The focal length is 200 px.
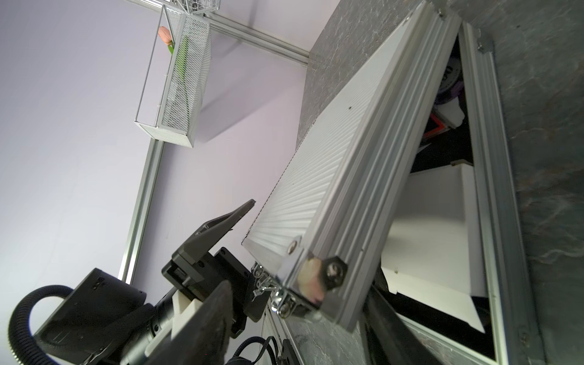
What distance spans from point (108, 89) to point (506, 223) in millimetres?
794

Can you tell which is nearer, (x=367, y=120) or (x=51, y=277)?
(x=367, y=120)

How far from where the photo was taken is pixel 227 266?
228 millimetres

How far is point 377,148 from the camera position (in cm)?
9.6

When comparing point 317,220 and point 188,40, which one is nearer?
point 317,220

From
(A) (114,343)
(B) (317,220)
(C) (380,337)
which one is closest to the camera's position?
(C) (380,337)

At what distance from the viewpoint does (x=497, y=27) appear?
0.154 metres

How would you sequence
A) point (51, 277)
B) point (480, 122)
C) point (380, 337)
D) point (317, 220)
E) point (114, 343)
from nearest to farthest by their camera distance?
point (380, 337), point (317, 220), point (480, 122), point (114, 343), point (51, 277)

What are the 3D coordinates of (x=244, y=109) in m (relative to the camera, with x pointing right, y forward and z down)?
(-0.154, 0.646, -0.201)

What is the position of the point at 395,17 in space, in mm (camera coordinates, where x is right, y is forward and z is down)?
(136, 271, -198)

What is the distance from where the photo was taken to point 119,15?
56.5 centimetres

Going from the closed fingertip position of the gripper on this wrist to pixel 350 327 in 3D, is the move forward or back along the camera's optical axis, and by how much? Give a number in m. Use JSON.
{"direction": "back", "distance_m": 0.025}

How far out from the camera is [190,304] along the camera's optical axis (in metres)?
0.181

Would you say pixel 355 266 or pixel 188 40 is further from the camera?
pixel 188 40

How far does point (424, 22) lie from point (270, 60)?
64.4 centimetres

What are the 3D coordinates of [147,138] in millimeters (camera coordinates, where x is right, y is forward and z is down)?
(-403, 563, -101)

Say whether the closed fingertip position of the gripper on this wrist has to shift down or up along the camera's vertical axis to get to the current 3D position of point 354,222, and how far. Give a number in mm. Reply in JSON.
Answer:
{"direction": "up", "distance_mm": 33}

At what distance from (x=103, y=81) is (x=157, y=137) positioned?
8.63 inches

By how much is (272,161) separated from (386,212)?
1.907 ft

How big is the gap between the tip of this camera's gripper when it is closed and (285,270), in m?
0.016

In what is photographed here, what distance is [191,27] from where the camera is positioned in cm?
48.4

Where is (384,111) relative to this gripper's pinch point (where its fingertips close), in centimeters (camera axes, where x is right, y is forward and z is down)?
(4.4, 0.5, -8.1)

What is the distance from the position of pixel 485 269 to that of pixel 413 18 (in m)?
0.135

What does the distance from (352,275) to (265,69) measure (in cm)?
70.4

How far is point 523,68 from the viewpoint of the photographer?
5.30 inches

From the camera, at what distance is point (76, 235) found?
0.509 metres

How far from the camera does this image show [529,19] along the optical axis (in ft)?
0.446
